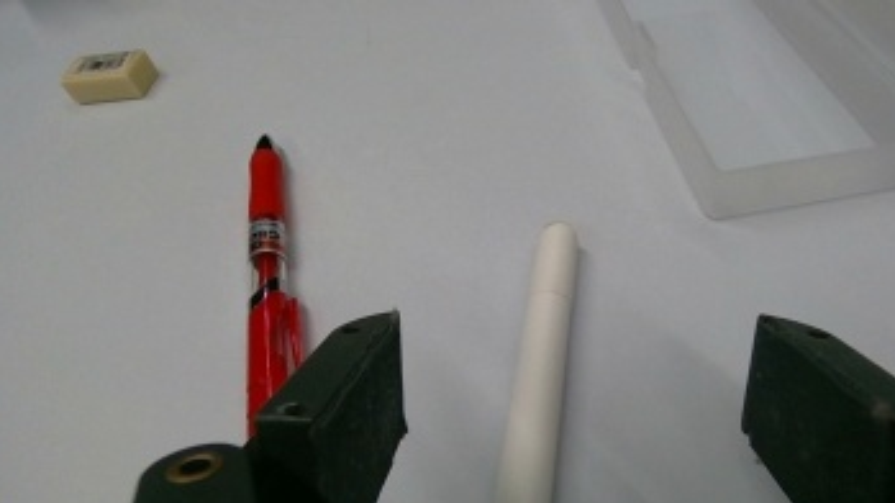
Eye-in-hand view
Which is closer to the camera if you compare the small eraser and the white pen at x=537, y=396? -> white pen
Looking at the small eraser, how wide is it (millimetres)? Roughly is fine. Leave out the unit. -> 22
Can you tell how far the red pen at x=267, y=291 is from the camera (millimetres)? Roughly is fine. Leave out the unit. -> 166
